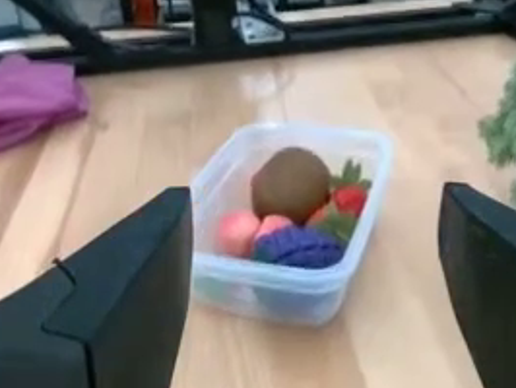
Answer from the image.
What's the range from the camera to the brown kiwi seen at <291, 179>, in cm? roughly 43.2 centimetres
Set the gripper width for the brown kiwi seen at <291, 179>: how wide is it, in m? roughly 0.059 metres
